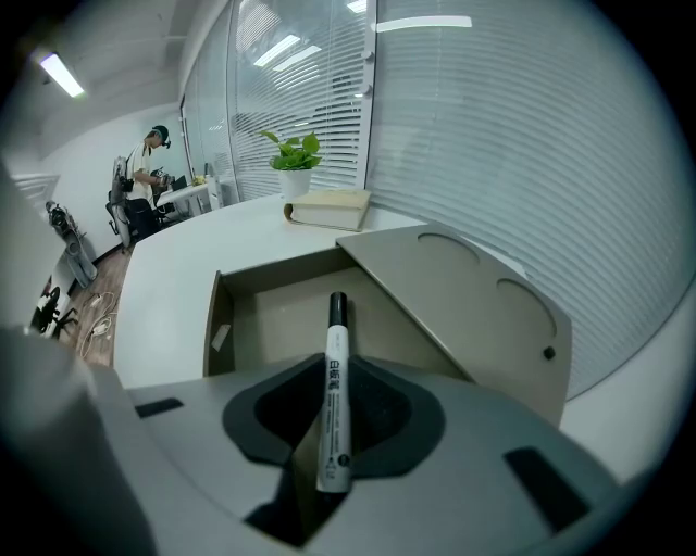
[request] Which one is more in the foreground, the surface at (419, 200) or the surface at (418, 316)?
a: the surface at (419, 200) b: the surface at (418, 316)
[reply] b
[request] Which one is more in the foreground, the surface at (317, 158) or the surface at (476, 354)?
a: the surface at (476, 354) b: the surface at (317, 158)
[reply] a
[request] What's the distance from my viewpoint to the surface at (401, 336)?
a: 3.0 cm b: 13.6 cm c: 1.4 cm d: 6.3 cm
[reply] b
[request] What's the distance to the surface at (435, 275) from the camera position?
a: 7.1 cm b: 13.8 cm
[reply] b
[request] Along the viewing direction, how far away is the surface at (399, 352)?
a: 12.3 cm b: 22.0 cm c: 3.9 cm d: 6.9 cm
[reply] a
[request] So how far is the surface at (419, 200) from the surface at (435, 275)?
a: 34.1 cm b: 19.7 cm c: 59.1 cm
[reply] a
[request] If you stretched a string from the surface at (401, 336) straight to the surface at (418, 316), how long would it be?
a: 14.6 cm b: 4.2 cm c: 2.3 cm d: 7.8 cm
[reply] b
